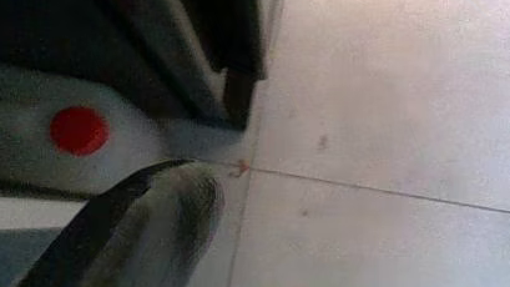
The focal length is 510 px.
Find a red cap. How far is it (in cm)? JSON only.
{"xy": [77, 129], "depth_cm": 44.0}
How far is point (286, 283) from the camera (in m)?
0.660
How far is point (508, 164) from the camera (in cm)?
72.2
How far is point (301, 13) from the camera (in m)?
0.723
